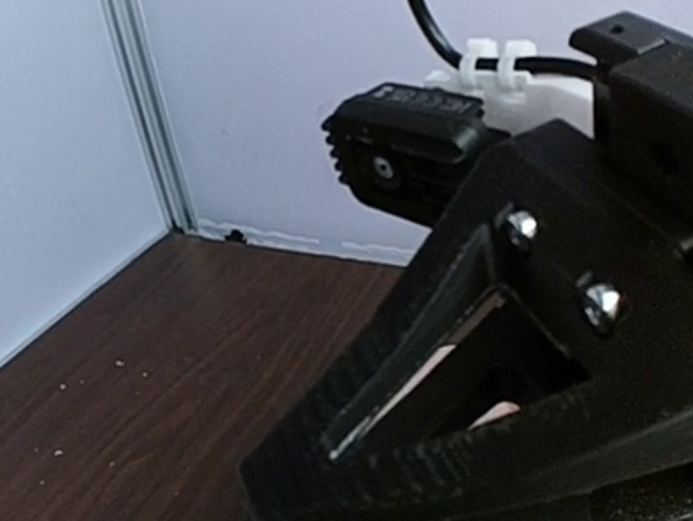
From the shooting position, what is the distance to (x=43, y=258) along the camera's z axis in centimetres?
60.5

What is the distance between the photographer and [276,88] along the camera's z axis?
0.630 meters

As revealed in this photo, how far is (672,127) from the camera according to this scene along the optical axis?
0.267 ft

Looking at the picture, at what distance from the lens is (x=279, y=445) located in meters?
0.095

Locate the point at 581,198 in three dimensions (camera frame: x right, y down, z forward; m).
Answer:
(0.039, -0.010, 0.093)

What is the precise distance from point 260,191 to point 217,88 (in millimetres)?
136

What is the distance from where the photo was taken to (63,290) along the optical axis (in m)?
0.633

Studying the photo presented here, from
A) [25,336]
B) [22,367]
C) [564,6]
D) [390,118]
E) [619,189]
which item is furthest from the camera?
[25,336]

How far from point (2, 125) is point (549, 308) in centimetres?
61.0

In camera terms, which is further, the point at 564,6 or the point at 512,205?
the point at 564,6

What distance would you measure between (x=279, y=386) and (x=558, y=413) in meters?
0.409

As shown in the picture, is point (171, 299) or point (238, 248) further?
point (238, 248)

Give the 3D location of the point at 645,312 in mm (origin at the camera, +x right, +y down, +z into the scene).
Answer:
(42, 7, 77)

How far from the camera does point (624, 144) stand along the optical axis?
0.094 meters

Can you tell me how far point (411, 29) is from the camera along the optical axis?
0.527m

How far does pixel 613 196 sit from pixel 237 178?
665 millimetres

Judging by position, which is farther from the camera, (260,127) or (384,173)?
(260,127)

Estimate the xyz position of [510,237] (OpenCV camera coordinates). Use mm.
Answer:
(28, -4, 100)

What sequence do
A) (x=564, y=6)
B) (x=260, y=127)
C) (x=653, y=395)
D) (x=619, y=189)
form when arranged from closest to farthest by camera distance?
1. (x=653, y=395)
2. (x=619, y=189)
3. (x=564, y=6)
4. (x=260, y=127)

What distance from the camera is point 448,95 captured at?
15.5 cm

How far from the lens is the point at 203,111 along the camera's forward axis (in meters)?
0.691

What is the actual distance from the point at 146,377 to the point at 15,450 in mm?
134

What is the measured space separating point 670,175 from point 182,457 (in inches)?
15.83
